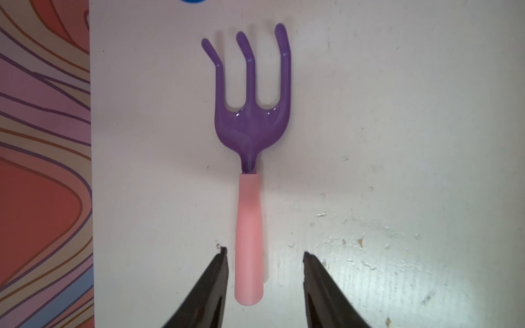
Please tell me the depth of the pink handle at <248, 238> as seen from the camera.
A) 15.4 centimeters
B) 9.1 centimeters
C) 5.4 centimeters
A) 15.4 centimeters

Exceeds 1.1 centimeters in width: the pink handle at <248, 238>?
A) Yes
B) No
A) Yes

